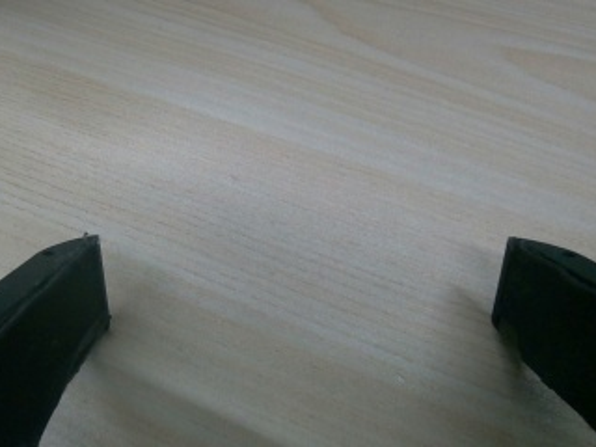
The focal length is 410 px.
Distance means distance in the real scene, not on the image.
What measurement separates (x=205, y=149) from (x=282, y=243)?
1.48 inches

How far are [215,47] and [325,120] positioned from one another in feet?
0.161

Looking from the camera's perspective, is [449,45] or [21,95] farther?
[449,45]

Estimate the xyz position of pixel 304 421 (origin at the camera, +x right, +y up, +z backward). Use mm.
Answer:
(1, -43, -88)

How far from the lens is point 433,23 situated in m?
0.153

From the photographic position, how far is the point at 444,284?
0.106 metres

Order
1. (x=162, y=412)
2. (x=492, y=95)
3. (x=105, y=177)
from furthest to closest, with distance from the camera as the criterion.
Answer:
(x=492, y=95) > (x=105, y=177) > (x=162, y=412)

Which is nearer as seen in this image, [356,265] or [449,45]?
[356,265]

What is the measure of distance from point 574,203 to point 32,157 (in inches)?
6.18

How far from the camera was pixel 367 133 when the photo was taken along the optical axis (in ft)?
0.415

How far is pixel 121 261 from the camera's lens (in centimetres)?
10.1

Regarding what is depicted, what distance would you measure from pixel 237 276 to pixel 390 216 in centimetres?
4.5

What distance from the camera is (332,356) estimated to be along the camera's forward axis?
0.313ft

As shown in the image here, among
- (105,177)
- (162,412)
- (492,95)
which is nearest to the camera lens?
(162,412)

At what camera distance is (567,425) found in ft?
0.305

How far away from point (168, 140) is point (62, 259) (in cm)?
6.1

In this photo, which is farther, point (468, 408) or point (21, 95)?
point (21, 95)

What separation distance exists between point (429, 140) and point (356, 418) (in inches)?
3.23

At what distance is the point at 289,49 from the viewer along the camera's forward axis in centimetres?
14.2

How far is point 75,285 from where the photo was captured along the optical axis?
69 mm

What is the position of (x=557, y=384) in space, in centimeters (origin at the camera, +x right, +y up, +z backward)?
(4.6, -2.9, -7.6)

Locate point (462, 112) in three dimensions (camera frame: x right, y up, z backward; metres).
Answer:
(0.052, 0.035, -0.133)

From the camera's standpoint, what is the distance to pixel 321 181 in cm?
11.7
